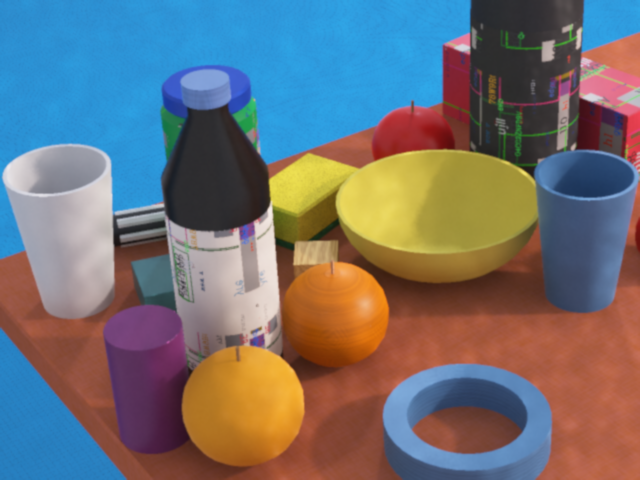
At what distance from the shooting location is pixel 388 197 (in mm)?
1111

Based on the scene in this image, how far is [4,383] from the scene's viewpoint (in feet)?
6.668

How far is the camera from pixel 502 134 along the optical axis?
3.612 feet

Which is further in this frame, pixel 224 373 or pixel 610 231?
pixel 610 231

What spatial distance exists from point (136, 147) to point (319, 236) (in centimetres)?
159.1

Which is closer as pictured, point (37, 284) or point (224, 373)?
point (224, 373)

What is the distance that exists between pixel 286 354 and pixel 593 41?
6.980ft

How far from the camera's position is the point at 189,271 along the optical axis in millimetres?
894

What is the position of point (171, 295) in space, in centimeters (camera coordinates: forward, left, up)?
(101.5, 10.9, -4.1)

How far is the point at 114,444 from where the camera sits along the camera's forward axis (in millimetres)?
913

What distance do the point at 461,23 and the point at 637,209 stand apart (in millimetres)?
2004

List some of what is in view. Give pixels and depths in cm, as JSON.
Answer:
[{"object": "cup", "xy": [583, 225], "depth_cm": 95.4}, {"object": "sponge", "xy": [306, 199], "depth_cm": 109.0}]

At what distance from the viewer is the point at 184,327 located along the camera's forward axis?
928 mm

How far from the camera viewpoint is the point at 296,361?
38.20 inches

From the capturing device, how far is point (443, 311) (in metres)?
1.013

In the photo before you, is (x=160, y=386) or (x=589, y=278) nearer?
(x=160, y=386)

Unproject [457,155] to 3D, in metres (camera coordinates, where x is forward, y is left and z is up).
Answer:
(1.112, -0.110, 0.068)

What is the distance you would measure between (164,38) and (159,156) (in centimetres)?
55.8
